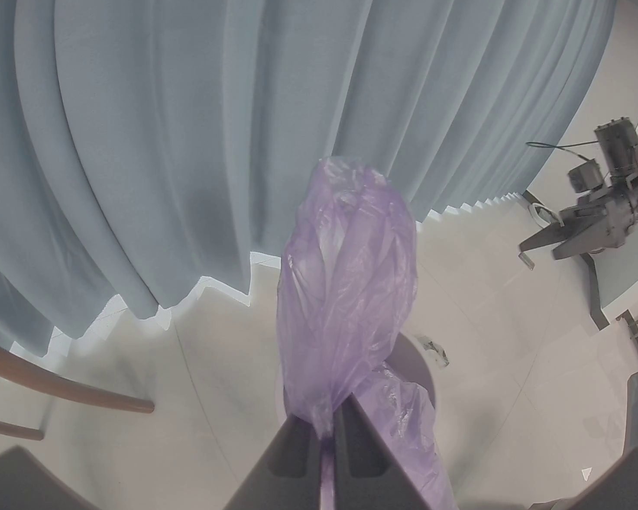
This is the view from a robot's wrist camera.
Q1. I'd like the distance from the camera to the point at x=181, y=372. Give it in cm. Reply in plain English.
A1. From where the picture was taken, the point at x=181, y=372 is about 40.1 centimetres away.

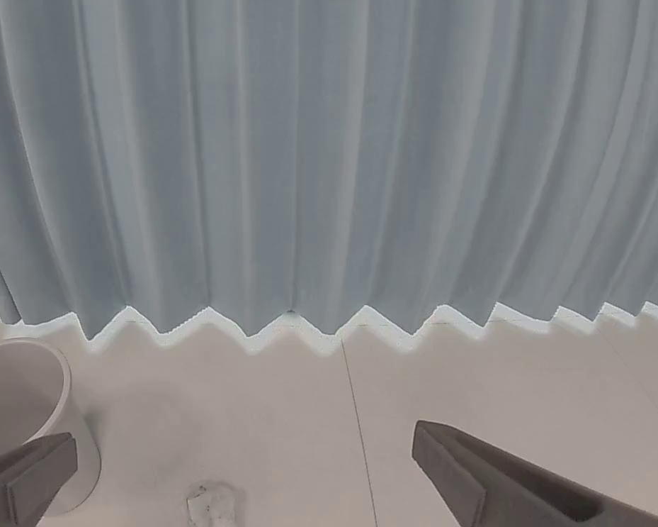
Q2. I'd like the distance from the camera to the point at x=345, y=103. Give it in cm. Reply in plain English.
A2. From where the picture was taken, the point at x=345, y=103 is about 56.7 centimetres away.

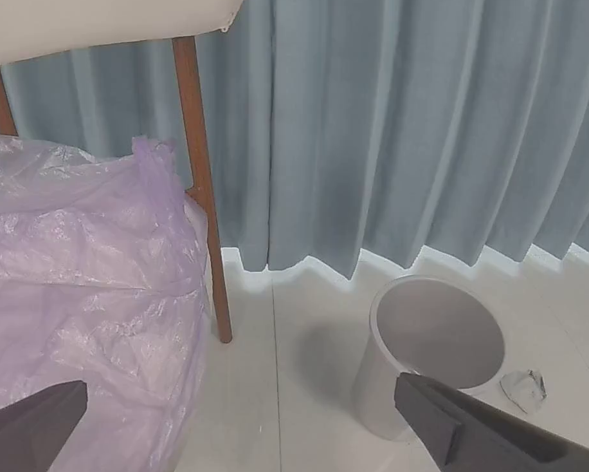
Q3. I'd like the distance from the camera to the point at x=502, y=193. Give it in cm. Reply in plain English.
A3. From where the picture was taken, the point at x=502, y=193 is about 79.0 centimetres away.

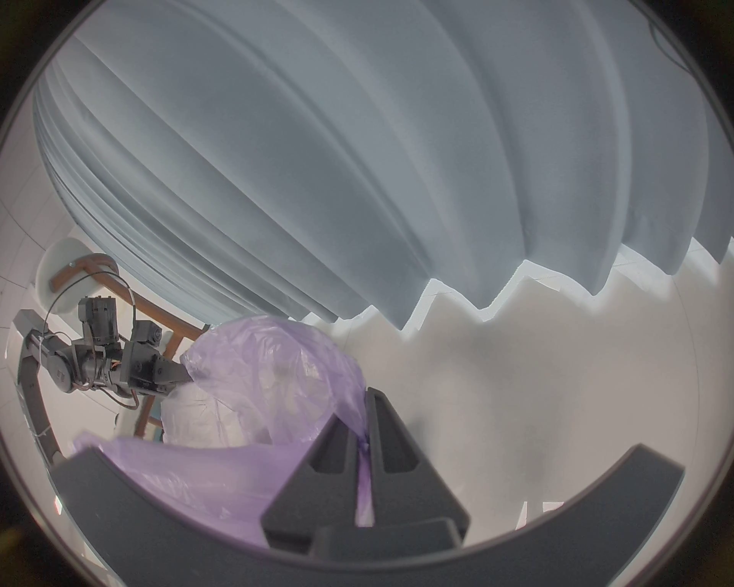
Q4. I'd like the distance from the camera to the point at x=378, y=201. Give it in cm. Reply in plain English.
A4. From where the picture was taken, the point at x=378, y=201 is about 29.4 centimetres away.

